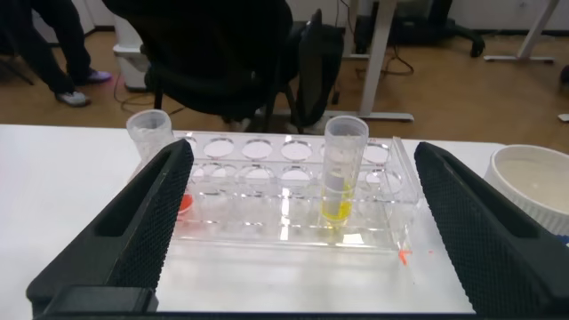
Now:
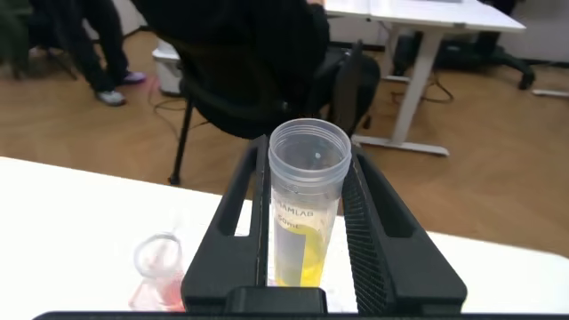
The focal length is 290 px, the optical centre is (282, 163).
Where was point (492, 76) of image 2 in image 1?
[448, 47]
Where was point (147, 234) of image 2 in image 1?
[133, 165]
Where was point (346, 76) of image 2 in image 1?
[308, 43]
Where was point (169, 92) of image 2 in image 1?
[135, 87]
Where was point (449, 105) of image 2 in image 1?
[410, 76]
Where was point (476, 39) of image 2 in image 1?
[429, 12]
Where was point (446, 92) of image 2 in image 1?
[407, 64]
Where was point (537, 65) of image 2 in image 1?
[486, 34]
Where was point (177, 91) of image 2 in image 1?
[143, 86]
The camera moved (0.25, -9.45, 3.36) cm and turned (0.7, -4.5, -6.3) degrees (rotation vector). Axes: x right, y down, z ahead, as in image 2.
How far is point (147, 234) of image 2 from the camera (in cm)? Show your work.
In image 1: (133, 165)
Lens distortion: small
Corrected for the turn = (133, 165) rotated by (-0.7, 4.5, 6.3) degrees = (161, 154)
Disparity in y = 154 - 234 = -80 px
Pixels from centre = 154 - 163 = -9 px
Depth = (focal length * move down - pixels from centre * move ahead) / disparity = (290 * (-9.45) - (-9) * 3.36) / (-80) = (-2740.5 - (-30.24)) / (-80) = -2710.26 / (-80) = 33.9 cm
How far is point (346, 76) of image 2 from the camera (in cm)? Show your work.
In image 1: (308, 43)
Lens distortion: small
Corrected for the turn = (308, 43) rotated by (-0.7, 4.5, 6.3) degrees = (344, 51)
Disparity in y = 51 - 76 = -25 px
Pixels from centre = 51 - 163 = -112 px
Depth = (focal length * move down - pixels from centre * move ahead) / disparity = (290 * (-9.45) - (-112) * 3.36) / (-25) = (-2740.5 - (-376.32)) / (-25) = -2364.18 / (-25) = 94.6 cm
